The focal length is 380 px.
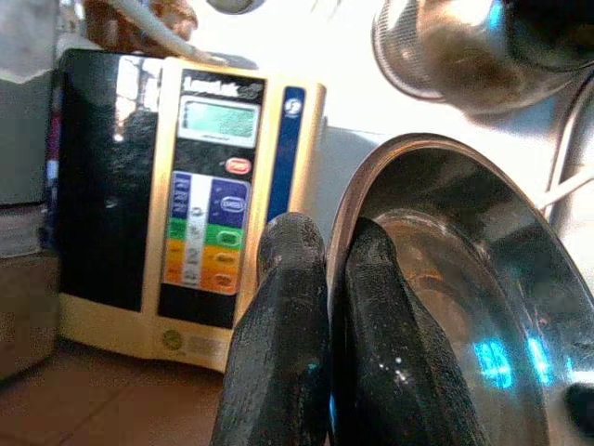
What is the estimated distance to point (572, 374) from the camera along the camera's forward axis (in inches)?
6.85

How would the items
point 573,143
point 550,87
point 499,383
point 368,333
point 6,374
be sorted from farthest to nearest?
point 573,143 > point 550,87 > point 6,374 > point 499,383 > point 368,333

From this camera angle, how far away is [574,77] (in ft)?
1.204

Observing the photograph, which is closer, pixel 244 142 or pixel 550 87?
pixel 244 142

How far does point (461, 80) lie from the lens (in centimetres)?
37.8

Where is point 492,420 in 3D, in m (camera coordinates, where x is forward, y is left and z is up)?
(0.166, -0.085, -0.088)

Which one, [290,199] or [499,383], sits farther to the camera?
[290,199]

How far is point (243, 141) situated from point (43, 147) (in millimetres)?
181

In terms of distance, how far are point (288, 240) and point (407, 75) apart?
0.421 m

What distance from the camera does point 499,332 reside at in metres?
0.188

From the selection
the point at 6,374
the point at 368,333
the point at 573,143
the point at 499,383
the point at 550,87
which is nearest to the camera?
the point at 368,333

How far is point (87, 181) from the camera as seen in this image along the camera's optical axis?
1.105ft

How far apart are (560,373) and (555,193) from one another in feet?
0.842

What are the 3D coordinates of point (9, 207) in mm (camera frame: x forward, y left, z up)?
(306, 239, 12)

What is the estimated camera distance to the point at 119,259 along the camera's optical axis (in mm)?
339

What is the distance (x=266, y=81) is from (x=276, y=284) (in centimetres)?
27.5

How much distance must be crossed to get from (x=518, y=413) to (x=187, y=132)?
29.7cm

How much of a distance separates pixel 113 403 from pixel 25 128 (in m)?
0.241

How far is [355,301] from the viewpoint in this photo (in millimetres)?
70

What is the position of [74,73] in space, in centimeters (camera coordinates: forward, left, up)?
(33.0, 20.0, 13.1)

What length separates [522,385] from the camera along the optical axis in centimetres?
17.8

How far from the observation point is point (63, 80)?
33.3 cm
